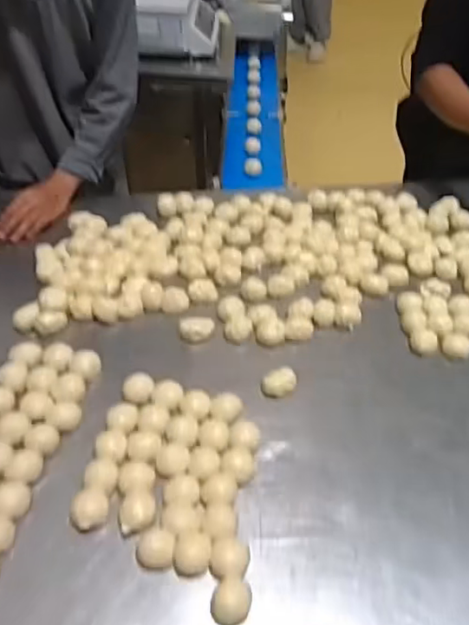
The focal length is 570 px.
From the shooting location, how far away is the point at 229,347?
0.90 meters

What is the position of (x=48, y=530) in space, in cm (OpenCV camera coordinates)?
(-21.7, 25.6, 70.4)

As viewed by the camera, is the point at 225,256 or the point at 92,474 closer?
the point at 92,474

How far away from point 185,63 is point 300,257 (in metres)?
0.82

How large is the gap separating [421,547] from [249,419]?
10.66 inches

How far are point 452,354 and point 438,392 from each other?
76mm

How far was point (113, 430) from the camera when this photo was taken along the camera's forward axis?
0.77 m

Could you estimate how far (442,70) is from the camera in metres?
1.06

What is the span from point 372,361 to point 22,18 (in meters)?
0.86

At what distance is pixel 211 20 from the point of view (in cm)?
160.0

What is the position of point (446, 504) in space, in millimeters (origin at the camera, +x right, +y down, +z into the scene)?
(270, 241, 713)

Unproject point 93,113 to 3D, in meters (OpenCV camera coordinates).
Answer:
(-0.283, -0.404, 1.161)

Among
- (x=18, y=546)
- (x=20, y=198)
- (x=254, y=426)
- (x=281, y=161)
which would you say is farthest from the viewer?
(x=281, y=161)

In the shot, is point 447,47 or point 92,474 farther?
point 447,47

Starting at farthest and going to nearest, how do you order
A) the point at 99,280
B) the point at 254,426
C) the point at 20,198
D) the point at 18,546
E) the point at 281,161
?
1. the point at 281,161
2. the point at 20,198
3. the point at 99,280
4. the point at 254,426
5. the point at 18,546

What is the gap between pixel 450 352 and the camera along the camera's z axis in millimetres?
882

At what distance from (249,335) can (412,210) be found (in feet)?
1.57

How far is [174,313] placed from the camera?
955mm

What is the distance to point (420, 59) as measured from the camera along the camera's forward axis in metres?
1.21

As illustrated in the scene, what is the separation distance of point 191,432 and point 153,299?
0.26 metres

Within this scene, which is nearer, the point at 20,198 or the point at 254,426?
the point at 254,426

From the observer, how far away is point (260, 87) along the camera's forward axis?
1826 millimetres

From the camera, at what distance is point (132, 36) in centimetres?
112.4
